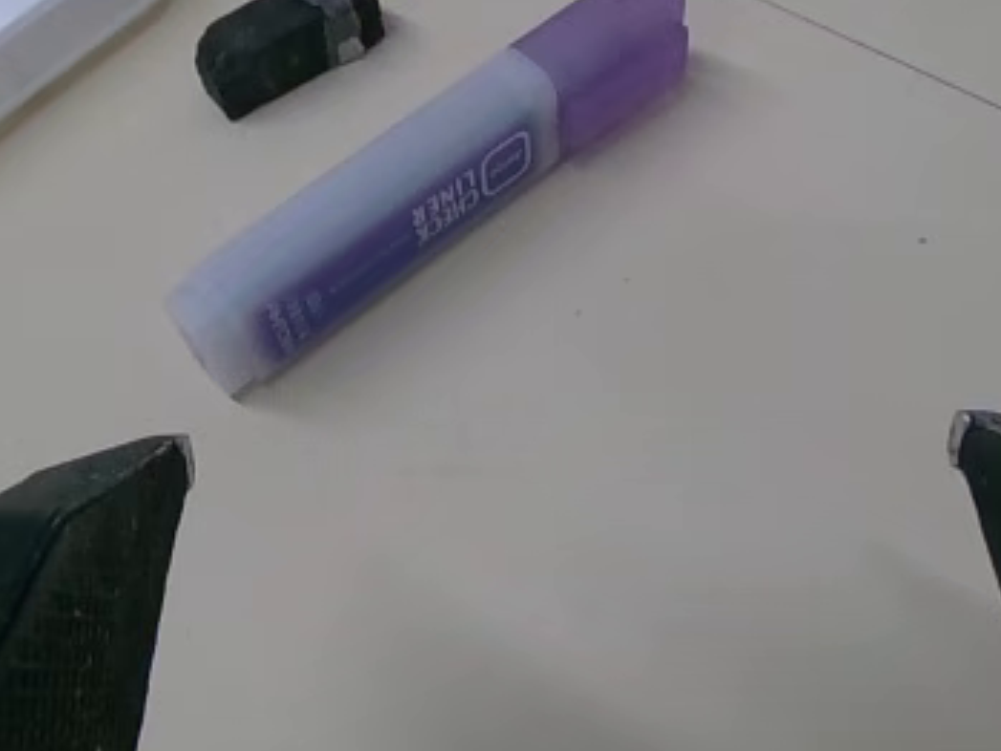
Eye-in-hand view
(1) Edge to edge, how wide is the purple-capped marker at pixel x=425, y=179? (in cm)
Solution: 2.3
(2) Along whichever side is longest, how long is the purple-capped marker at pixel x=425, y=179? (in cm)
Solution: 11.2
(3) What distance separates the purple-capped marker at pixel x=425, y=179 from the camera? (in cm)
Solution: 19.7
